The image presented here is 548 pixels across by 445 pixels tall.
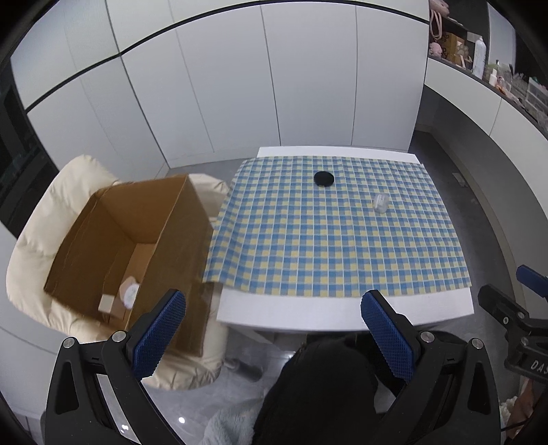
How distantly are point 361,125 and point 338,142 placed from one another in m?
0.204

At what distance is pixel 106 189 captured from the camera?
1.260 ft

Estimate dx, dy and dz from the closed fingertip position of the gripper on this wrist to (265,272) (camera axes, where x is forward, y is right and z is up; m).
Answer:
(0.289, -0.014, -0.049)

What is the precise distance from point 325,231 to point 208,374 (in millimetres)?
401

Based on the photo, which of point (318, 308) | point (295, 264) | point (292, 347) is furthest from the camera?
point (292, 347)

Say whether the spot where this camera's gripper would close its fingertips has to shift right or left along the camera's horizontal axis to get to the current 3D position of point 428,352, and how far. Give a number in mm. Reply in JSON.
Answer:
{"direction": "right", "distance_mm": 59}

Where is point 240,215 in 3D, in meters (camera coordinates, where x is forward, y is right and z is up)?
(0.511, -0.078, 0.036)

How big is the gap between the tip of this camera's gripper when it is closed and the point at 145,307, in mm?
213

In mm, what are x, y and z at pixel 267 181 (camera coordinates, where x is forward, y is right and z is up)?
(576, -14, 137)

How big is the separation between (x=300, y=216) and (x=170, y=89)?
123.3cm

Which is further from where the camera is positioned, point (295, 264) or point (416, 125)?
point (416, 125)

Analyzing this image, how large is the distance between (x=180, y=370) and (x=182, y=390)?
0.040 metres

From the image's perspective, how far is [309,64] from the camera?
2.882ft

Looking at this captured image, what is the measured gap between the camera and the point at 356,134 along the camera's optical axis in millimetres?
1216

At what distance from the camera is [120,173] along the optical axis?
1.016m

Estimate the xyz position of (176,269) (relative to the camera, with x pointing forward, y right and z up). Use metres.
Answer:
(0.316, -0.157, -0.064)

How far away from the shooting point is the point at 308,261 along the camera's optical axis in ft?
1.387

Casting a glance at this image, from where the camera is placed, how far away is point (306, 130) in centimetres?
125.0

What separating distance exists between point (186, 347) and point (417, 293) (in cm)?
46.3

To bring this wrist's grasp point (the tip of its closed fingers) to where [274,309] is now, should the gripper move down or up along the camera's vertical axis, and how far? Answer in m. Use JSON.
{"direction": "down", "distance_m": 0.112}

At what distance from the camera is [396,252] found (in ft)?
1.327

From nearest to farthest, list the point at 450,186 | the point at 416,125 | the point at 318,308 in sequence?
the point at 318,308, the point at 450,186, the point at 416,125

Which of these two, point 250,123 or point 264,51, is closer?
point 264,51

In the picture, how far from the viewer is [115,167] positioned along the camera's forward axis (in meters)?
0.974

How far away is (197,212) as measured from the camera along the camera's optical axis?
375 mm

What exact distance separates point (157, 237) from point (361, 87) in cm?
126.2

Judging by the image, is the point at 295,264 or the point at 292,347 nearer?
the point at 295,264
